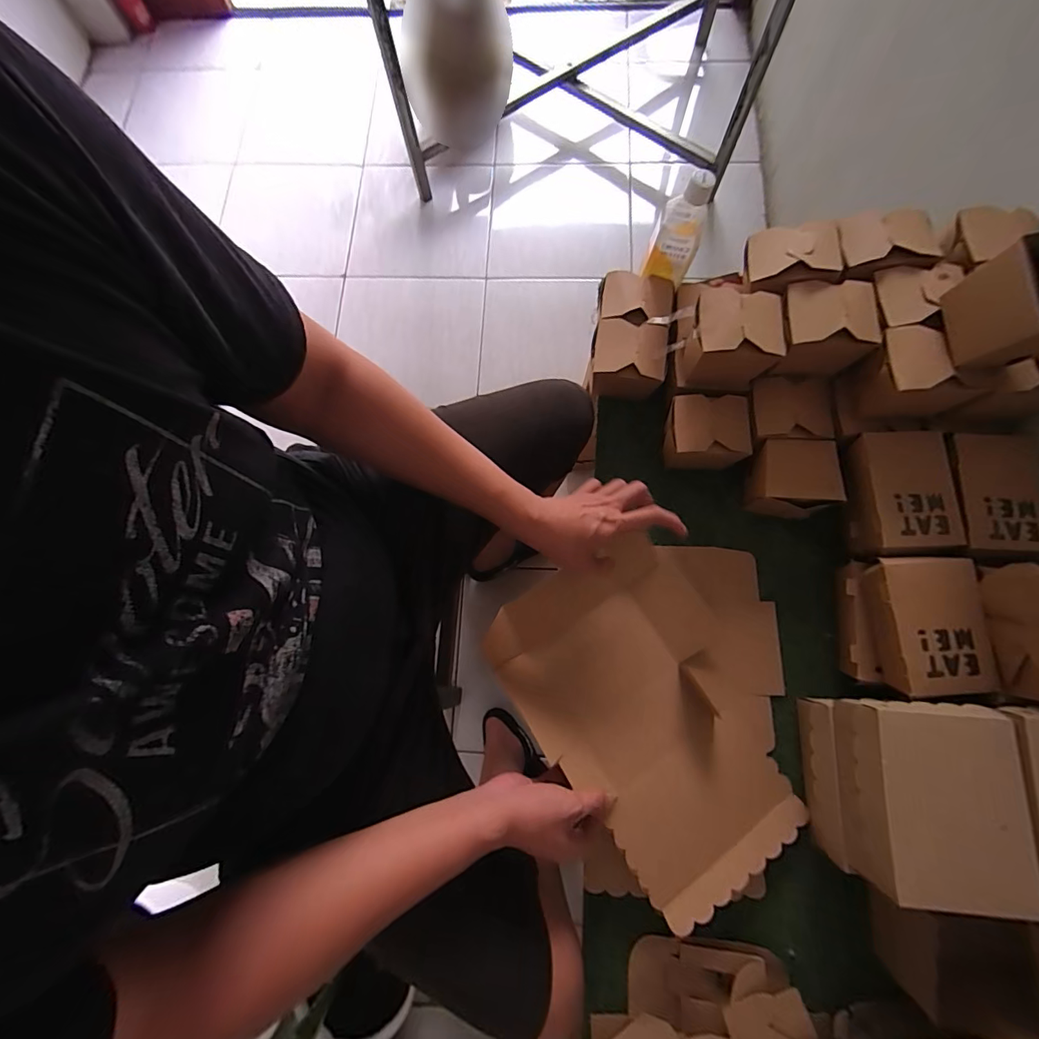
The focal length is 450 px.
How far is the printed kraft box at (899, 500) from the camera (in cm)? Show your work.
Endpoints: (906, 432), (906, 555)
Physical size ≈ 15.2 cm
Apparent size = 555 − 432 = 123 px
Depth = focal length × physical size ÷ apparent size = 450 × 15.2 ÷ 123 = 55.6 cm
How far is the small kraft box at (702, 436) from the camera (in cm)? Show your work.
Endpoints: (664, 432), (751, 432)
Physical size ≈ 11.9 cm
Apparent size = 751 − 664 = 87 px
Depth = focal length × physical size ÷ apparent size = 450 × 11.9 ÷ 87 = 61.6 cm
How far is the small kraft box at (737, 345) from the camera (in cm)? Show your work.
Endpoints: (675, 353), (785, 353)
Physical size ≈ 13.9 cm
Apparent size = 785 − 675 = 110 px
Depth = focal length × physical size ÷ apparent size = 450 × 13.9 ÷ 110 = 56.9 cm
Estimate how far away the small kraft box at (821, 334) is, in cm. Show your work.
Endpoints: (784, 326), (881, 327)
Physical size ≈ 11.9 cm
Apparent size = √((881 − 784)² + (327 − 326)²) = 97 px
Depth = focal length × physical size ÷ apparent size = 450 × 11.9 ÷ 97 = 55.2 cm
